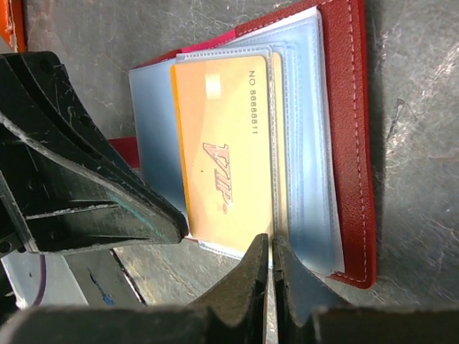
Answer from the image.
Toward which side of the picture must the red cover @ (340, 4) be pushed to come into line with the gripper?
Left
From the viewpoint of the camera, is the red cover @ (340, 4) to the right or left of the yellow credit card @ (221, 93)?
Right
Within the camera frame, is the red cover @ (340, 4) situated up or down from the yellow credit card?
Up
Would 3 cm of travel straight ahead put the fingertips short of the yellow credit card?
Yes
